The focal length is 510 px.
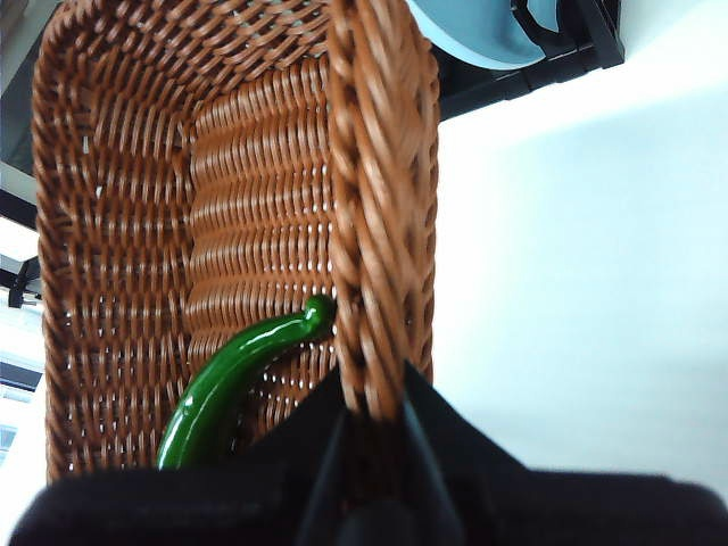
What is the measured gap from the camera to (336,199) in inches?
4.29

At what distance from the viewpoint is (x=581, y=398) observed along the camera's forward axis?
31.1 centimetres

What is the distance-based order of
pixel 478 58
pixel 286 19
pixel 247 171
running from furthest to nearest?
pixel 478 58 > pixel 247 171 > pixel 286 19

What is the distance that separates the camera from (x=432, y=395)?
10.7 cm

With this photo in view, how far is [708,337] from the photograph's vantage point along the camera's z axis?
28.1 cm

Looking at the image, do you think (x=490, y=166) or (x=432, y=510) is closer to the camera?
(x=432, y=510)

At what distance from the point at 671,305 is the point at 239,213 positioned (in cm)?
24.9

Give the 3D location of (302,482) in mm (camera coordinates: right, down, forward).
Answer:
(-10, 30, 73)

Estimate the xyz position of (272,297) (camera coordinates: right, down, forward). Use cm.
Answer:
(-4.1, 1.1, 20.7)

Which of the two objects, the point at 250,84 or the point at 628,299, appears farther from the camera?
the point at 628,299

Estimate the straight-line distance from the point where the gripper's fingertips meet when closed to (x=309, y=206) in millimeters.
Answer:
98

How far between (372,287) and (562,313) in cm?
27.0

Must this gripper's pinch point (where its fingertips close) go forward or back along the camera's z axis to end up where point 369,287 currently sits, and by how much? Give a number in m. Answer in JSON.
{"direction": "back", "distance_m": 0.018}

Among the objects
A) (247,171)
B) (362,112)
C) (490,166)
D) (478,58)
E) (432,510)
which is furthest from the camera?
(490,166)

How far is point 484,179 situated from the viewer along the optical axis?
0.442m

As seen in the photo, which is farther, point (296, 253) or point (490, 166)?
point (490, 166)

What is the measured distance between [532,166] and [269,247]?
0.274m

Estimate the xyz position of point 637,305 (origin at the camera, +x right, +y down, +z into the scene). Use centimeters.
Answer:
(16.1, 2.1, 31.3)

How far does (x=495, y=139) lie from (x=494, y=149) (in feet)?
0.039

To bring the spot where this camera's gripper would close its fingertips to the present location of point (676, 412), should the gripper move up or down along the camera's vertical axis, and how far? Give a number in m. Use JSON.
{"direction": "down", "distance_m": 0.046}

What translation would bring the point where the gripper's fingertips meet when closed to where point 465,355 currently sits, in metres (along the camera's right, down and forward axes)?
(0.067, 0.032, 0.255)

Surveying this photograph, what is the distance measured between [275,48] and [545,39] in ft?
0.936

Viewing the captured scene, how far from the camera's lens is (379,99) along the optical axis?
105 millimetres

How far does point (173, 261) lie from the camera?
0.795 feet

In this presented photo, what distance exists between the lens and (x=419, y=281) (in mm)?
122

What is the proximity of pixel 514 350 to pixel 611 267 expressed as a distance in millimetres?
83

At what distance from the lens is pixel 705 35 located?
1.178ft
